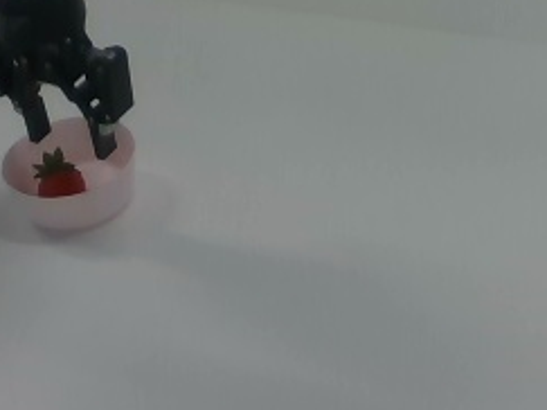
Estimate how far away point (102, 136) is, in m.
1.122
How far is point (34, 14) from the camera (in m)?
1.048
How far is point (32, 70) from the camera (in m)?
1.115
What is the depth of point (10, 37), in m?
1.063
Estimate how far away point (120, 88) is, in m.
1.089
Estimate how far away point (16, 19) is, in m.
1.050
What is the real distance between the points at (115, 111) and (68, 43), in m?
0.066
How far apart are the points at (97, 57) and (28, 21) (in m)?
0.062
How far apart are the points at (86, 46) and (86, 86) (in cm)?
3.7
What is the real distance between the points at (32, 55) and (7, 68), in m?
0.067
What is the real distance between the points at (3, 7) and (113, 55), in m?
0.093
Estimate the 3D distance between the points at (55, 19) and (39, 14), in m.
0.014
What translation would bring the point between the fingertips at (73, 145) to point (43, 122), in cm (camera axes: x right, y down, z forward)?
-2.7, -1.9, 1.4
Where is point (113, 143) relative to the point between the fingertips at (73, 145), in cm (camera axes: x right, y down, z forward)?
3.7, -0.3, -2.7
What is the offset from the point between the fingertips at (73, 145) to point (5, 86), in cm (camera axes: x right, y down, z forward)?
-5.6, -5.0, -0.7
